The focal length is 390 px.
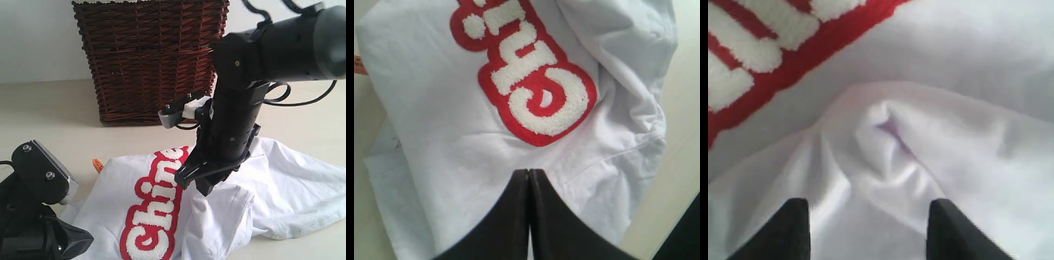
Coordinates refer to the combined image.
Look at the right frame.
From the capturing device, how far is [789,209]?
0.10 metres

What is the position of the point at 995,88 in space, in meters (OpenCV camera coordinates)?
(0.057, -0.021, 0.199)

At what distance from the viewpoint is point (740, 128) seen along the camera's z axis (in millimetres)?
202

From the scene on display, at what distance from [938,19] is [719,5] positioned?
0.343 feet

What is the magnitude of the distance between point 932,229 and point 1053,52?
0.13 m

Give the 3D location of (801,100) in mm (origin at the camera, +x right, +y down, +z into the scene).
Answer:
(-41, -15, 198)

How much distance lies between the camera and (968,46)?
0.635 ft

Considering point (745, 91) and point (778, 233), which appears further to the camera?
point (745, 91)

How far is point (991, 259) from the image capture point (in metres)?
0.09

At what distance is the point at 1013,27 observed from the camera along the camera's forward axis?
0.19 meters

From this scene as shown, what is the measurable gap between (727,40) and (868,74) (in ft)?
0.23

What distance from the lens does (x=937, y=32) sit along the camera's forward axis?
191mm

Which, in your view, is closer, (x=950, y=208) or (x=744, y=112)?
(x=950, y=208)

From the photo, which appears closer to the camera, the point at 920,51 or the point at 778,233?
the point at 778,233

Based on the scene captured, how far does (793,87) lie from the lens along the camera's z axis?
7.70 inches

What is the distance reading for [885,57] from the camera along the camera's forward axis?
192 mm

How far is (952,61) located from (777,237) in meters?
0.14
